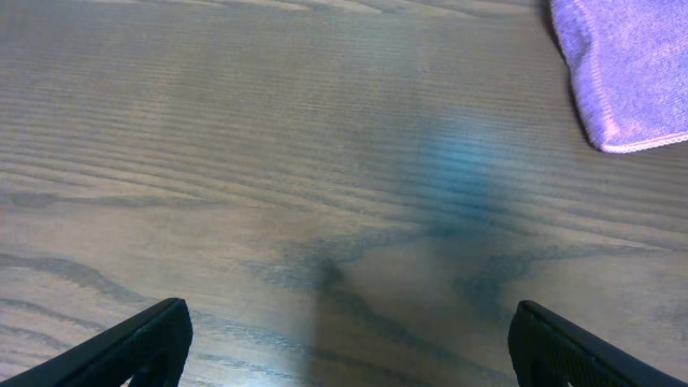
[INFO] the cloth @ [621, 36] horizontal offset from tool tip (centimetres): right by 18.9
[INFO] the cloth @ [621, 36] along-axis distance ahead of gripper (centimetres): 19.0
